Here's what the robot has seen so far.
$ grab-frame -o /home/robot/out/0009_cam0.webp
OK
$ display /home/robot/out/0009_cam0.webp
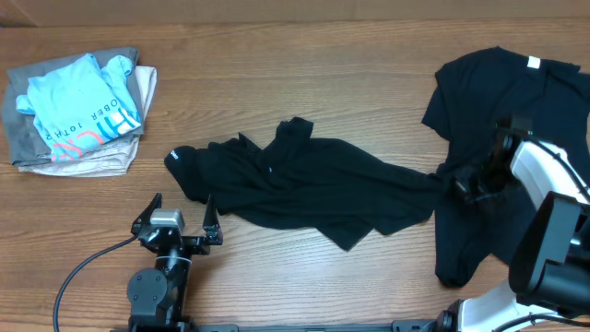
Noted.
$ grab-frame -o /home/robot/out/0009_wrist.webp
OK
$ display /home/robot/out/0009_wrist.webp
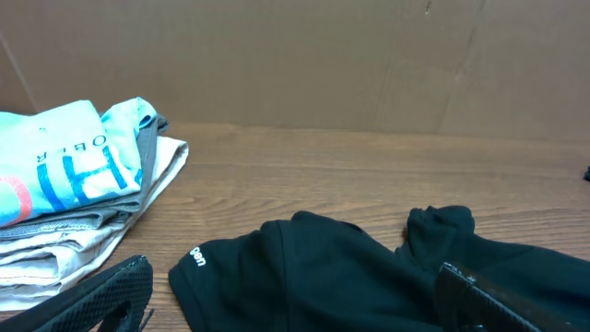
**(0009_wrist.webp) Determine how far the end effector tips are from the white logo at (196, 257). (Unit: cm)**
20.8cm.

